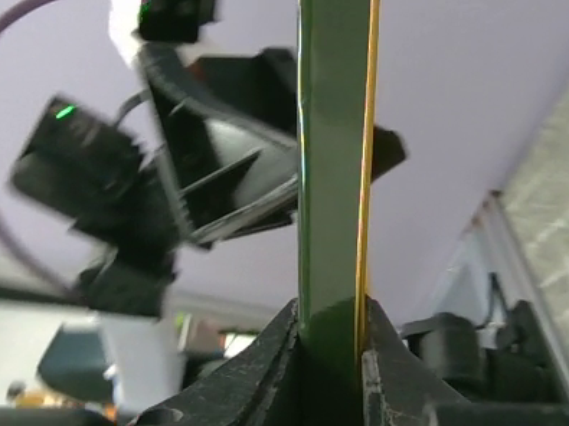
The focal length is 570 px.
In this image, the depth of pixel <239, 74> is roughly 33.1cm.
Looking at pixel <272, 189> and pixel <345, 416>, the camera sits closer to pixel <345, 416>.
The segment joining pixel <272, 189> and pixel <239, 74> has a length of 10.3cm.
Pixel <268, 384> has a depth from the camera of 8.8cm.
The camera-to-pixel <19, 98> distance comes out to 71.1cm.
